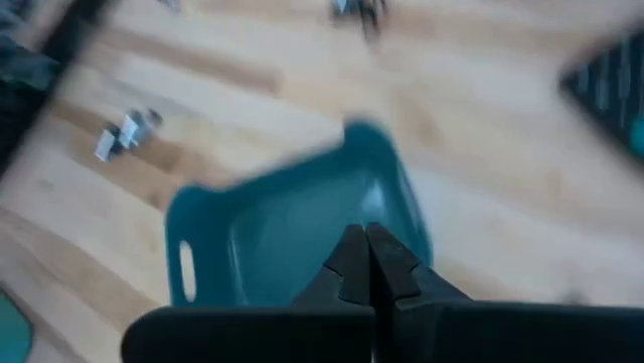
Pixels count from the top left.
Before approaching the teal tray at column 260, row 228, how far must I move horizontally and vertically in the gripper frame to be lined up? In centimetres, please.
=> left by 7.9, down by 10.6
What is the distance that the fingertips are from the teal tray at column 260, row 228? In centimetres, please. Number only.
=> 24.4
